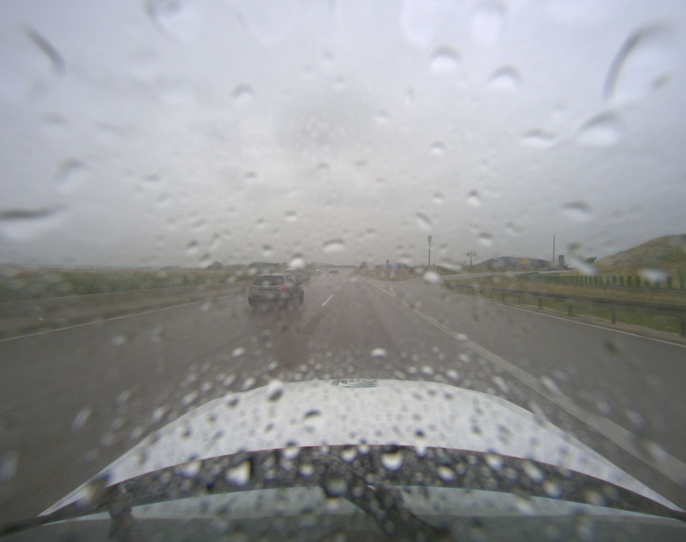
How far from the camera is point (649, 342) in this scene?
5.83 m

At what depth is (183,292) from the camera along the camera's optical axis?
16870 millimetres

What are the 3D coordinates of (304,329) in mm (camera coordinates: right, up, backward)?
(-1028, -1532, -7727)

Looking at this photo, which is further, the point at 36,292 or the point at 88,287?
the point at 88,287

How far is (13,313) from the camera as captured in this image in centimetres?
852

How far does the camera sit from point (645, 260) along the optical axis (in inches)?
2252

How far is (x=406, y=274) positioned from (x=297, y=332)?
52397 mm

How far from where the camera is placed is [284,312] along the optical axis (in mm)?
10423

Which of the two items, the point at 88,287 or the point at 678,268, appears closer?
the point at 88,287

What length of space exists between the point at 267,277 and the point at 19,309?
7.05 meters

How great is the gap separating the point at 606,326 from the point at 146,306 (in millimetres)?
17391

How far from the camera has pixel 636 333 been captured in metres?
6.74

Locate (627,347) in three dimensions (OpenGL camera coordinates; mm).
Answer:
(5594, -1473, -5478)

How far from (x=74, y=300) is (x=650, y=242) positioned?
107067mm

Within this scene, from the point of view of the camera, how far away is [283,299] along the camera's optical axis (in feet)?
34.8

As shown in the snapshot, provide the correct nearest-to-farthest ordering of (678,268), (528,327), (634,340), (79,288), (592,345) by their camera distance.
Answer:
(592,345), (634,340), (528,327), (79,288), (678,268)

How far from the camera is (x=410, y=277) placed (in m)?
57.6

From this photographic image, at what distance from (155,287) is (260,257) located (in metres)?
8.27

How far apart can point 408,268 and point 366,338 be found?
5278cm

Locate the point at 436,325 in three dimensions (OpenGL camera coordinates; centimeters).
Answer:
(264, -150, -798)

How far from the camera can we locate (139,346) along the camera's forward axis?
5986 mm

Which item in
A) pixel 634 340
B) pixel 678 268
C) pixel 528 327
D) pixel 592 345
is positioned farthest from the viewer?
pixel 678 268
